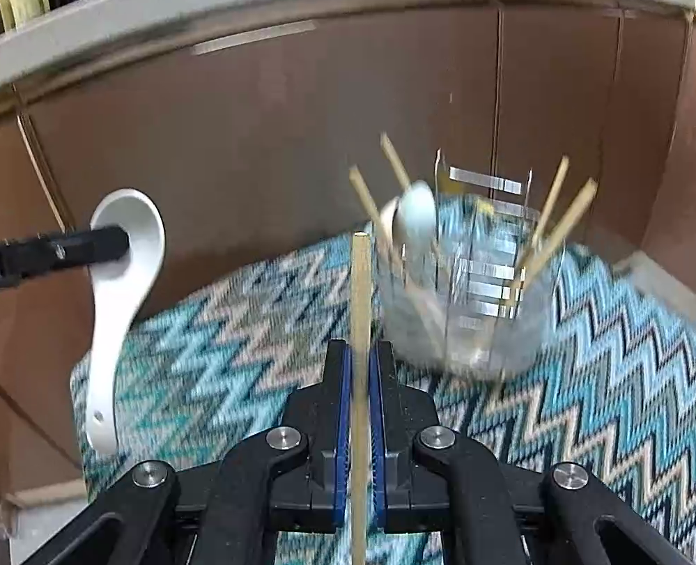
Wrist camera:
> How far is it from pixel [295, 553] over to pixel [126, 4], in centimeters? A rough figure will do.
47 cm
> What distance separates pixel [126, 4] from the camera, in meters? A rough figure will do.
0.29 m
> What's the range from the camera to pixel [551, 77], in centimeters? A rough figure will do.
54 cm
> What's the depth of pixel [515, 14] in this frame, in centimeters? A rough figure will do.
45 cm
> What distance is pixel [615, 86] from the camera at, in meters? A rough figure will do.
0.60 m
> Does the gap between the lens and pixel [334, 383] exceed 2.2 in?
yes
